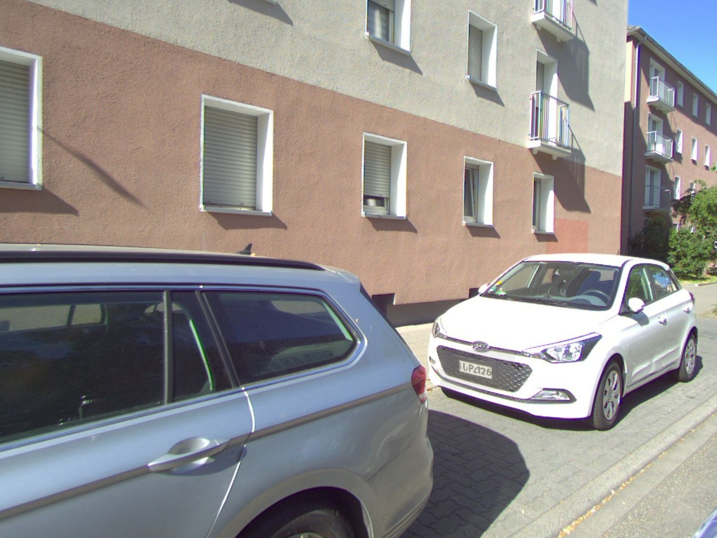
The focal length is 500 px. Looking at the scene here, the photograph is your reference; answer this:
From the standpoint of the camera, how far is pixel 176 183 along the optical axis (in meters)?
5.97

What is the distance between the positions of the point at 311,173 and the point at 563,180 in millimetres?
8207

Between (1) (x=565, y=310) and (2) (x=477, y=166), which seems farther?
(2) (x=477, y=166)

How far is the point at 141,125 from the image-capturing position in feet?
18.6

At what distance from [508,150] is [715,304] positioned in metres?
8.43

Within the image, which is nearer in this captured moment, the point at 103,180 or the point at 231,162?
the point at 103,180

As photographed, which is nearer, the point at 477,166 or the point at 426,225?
the point at 426,225

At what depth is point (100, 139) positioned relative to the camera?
5.36 m

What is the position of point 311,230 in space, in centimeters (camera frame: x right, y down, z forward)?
(-71, -55, 740)

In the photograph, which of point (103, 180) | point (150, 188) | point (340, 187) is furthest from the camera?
point (340, 187)

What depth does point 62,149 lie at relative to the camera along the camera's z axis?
16.7ft

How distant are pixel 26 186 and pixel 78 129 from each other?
79cm

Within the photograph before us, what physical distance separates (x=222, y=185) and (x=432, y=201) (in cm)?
416

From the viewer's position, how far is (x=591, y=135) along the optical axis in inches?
550

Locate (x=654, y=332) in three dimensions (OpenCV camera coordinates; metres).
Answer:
(2.97, 0.61, 5.16)

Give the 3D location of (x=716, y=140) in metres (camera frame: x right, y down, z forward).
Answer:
(25.57, -8.84, 36.52)

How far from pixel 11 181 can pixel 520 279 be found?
213 inches

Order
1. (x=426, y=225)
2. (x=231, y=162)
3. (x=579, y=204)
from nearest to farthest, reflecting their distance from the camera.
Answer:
(x=231, y=162)
(x=426, y=225)
(x=579, y=204)

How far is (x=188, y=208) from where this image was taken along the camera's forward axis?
609 centimetres

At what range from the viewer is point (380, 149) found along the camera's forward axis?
346 inches

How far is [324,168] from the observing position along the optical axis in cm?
759

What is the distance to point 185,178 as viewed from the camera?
604cm

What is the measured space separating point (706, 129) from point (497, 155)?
31.9 m
